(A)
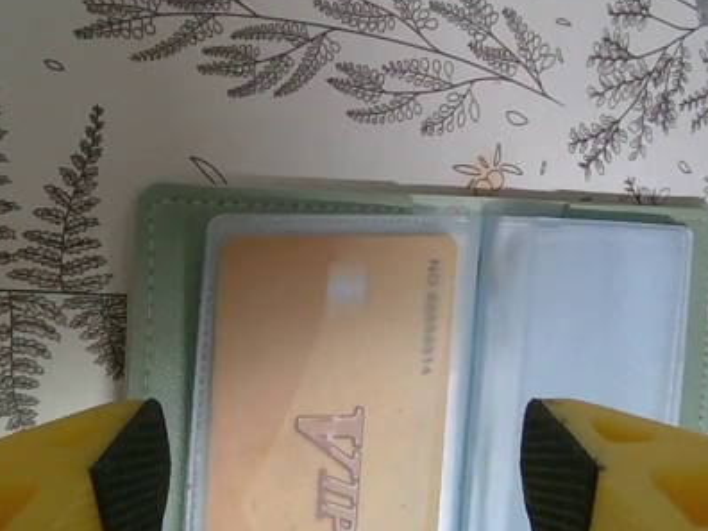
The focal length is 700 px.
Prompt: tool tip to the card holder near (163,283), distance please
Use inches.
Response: About 1.9in.

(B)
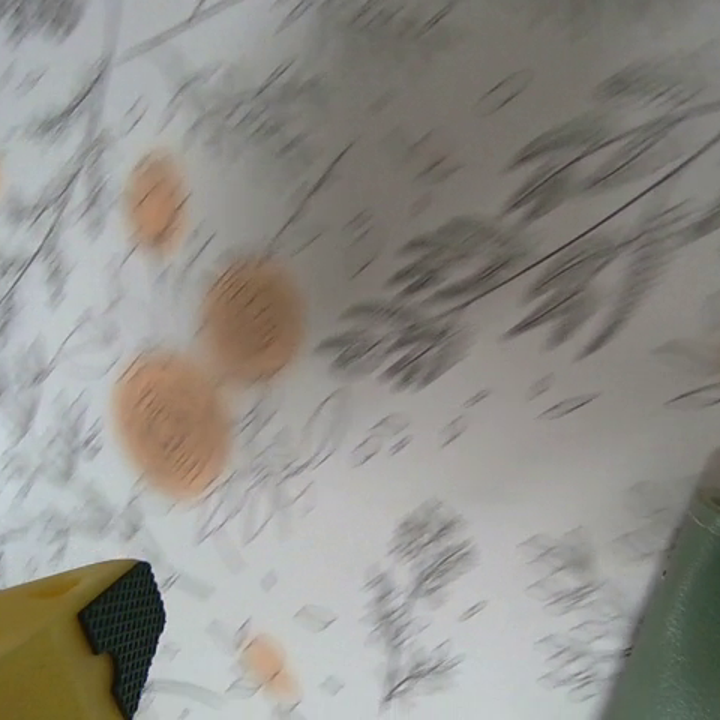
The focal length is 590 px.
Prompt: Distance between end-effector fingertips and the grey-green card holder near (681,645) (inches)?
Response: About 1.8in.

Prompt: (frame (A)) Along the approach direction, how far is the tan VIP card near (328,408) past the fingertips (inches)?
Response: About 1.5in.

